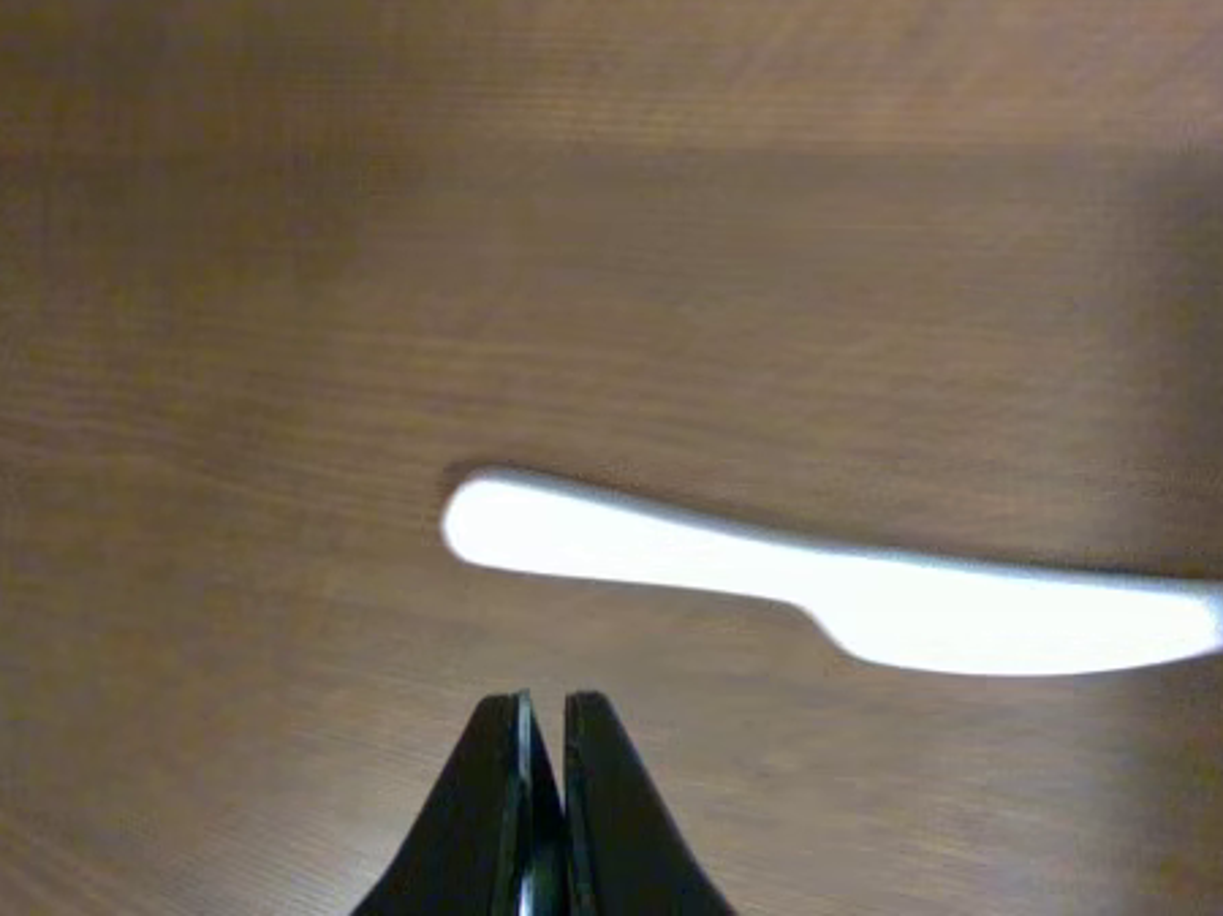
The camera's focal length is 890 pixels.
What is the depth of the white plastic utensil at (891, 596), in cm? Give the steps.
Physical span ≈ 18.1 cm
Edges: (443, 526), (1221, 649)
Span in pixels = √((1221 - 443)² + (649 - 526)²) = 788 px
Distance from the camera = focal length × physical span / span in pixels = 890 × 18.1 / 788 = 20.4 cm
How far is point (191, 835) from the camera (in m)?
0.273
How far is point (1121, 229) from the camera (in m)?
0.190
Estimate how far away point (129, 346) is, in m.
0.287
